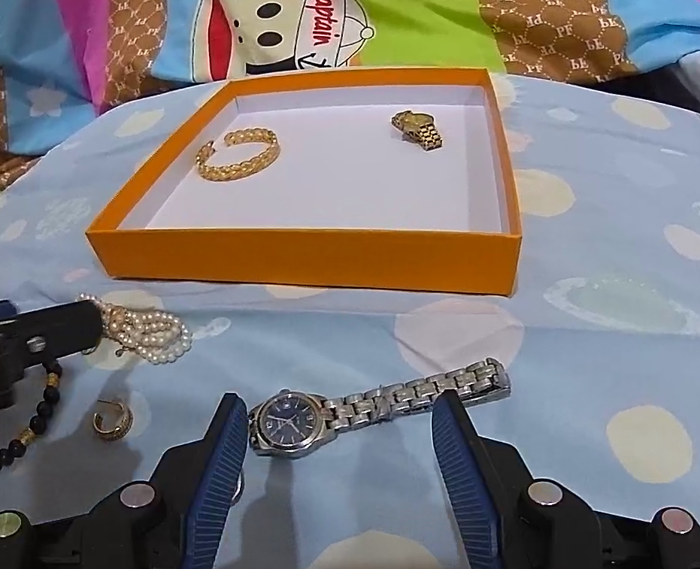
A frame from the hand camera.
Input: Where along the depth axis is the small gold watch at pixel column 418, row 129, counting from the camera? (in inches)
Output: 11.4 in
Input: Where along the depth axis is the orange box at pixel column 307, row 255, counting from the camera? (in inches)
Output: 7.7 in
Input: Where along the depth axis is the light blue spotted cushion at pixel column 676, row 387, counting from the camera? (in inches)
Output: 5.6 in
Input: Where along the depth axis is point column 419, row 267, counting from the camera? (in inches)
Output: 7.4 in
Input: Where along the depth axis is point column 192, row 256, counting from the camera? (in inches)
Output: 8.2 in
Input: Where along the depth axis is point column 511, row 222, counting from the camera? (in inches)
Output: 7.4 in
